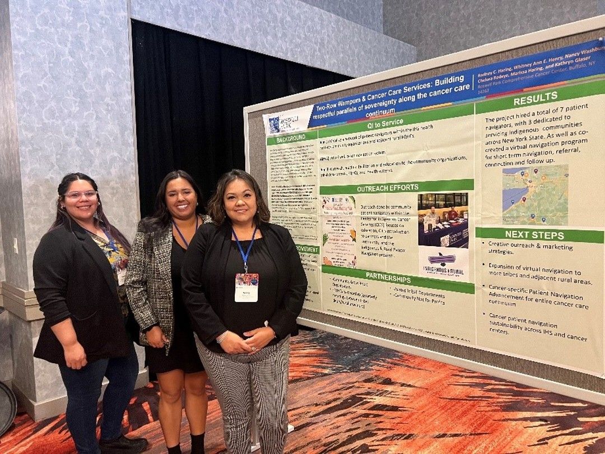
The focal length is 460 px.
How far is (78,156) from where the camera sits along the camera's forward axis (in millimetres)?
2738

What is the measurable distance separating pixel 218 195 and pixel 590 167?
3.96 ft

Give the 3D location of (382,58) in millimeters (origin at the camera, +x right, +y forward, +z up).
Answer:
(856, 4895, 1799)

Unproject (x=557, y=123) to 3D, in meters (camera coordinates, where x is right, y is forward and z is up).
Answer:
(0.65, 1.17, 0.26)

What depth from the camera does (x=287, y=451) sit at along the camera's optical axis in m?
2.20

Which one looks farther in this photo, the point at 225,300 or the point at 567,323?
the point at 225,300

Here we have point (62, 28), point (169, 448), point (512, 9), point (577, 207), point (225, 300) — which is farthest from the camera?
point (512, 9)

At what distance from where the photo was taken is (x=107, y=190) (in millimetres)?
2877

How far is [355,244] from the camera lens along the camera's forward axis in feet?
5.57

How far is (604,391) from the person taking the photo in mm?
1162

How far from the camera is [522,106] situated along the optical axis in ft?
4.01

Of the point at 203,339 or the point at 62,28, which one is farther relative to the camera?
the point at 62,28

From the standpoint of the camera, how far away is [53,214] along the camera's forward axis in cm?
268

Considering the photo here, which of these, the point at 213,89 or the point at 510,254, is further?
the point at 213,89

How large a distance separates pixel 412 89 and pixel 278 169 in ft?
2.33

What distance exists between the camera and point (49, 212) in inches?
105

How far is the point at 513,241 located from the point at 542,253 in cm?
8

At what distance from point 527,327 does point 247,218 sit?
100cm

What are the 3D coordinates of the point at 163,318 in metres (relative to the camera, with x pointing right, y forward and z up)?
(-0.57, 1.89, -0.38)

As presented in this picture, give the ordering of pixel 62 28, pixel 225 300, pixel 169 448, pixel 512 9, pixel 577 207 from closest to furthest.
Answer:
pixel 577 207, pixel 225 300, pixel 169 448, pixel 62 28, pixel 512 9

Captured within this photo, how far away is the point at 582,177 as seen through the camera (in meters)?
1.14

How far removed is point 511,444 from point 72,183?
2.32 meters

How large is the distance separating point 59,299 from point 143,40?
2027 mm
